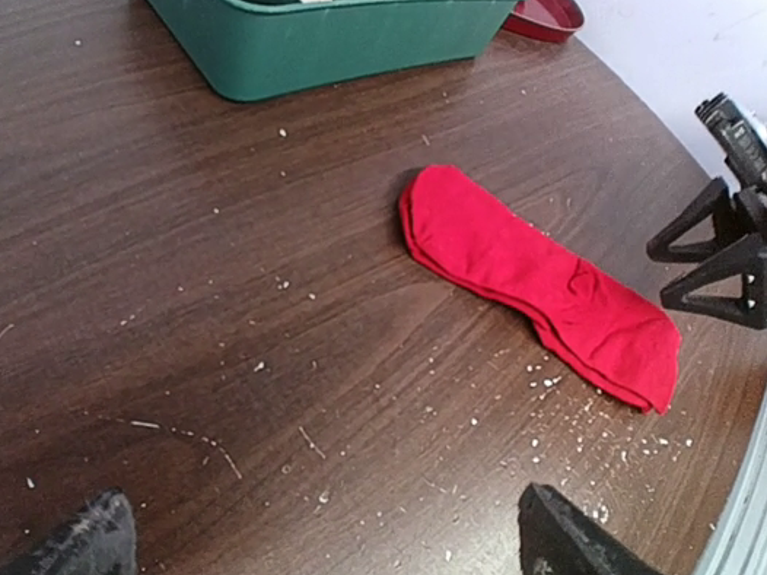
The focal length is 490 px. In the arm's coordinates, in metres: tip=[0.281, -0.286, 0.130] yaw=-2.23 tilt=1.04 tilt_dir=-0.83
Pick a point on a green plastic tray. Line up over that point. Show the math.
Green plastic tray: pixel (258, 44)
Spot straight below the gripper: (253, 534)
Offset right in the image ≈ -0.026 m
Offset up in the image ≈ 0.251 m
Image right, in the arm's axes = (cos(yaw), sin(yaw)) = (cos(-2.23), sin(-2.23)) = (-0.612, -0.790)
Image up, in the arm's axes = (-sin(yaw), cos(yaw)) = (0.790, -0.612)
Move = offset right × image right + offset up × image up = -0.026 × (-0.612, -0.790) + 0.251 × (0.790, -0.612) = (0.214, -0.133) m
Target = tip + move = (0.281, -0.286) + (0.214, -0.133) = (0.495, -0.419) m
Distance to move = √(0.214² + (-0.133)²) = 0.252 m
Already lined up (within 0.02 m)? 0.252 ≥ 0.02, so no
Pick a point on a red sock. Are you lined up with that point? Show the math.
Red sock: pixel (616, 339)
Spot straight below the gripper: (253, 534)
Offset right in the image ≈ 0.231 m
Offset up in the image ≈ 0.110 m
Image right, in the arm's axes = (cos(yaw), sin(yaw)) = (cos(-2.23), sin(-2.23)) = (-0.612, -0.790)
Image up, in the arm's axes = (-sin(yaw), cos(yaw)) = (0.790, -0.612)
Move = offset right × image right + offset up × image up = 0.231 × (-0.612, -0.790) + 0.110 × (0.790, -0.612) = (-0.054, -0.250) m
Target = tip + move = (0.281, -0.286) + (-0.054, -0.250) = (0.227, -0.536) m
Distance to move = √((-0.054)² + (-0.250)²) = 0.256 m
Lined up (within 0.02 m)? 0.256 ≥ 0.02, so no
